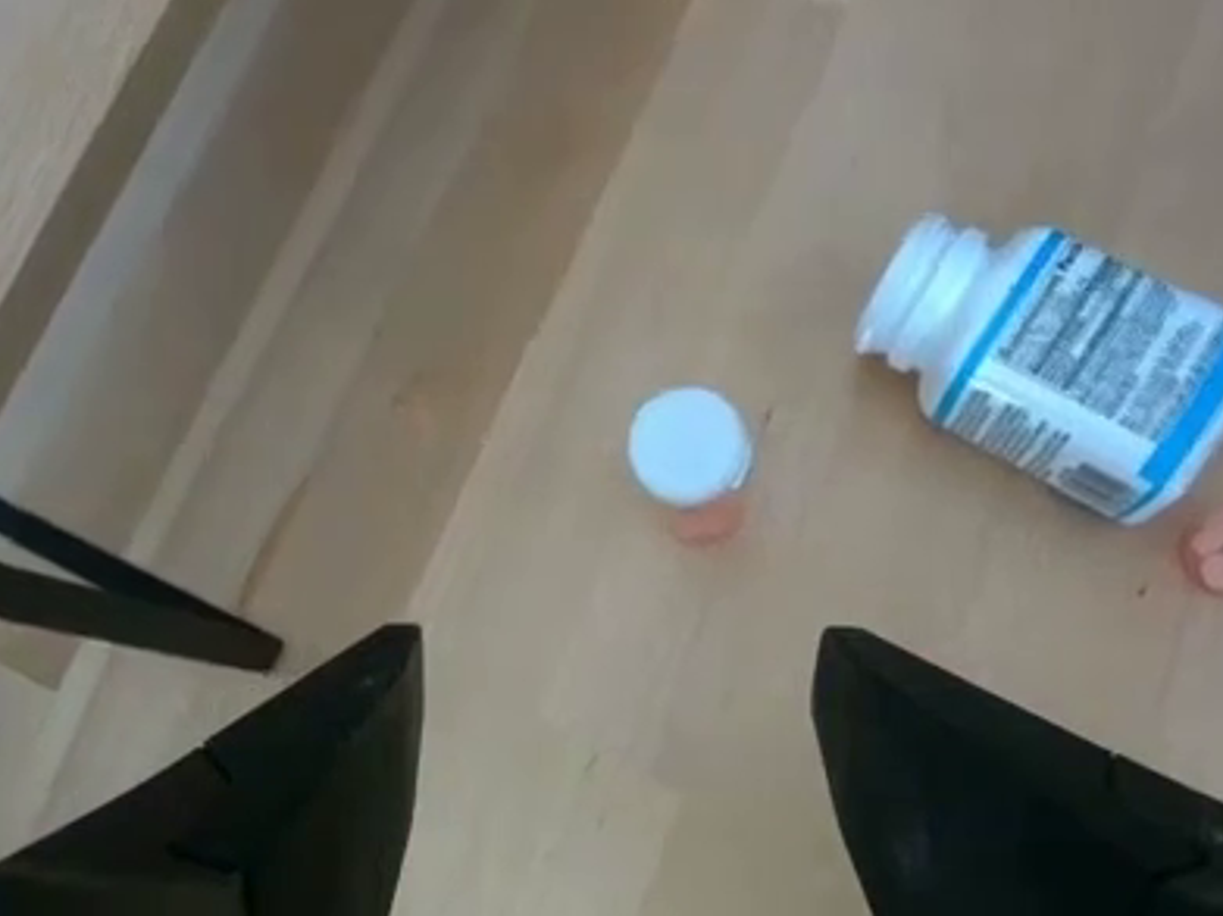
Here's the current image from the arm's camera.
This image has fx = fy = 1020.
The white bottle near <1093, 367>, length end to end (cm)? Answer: about 8.2 centimetres
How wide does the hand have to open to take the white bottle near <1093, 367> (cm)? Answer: about 5.2 centimetres
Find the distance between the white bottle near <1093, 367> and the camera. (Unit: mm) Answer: about 230 millimetres
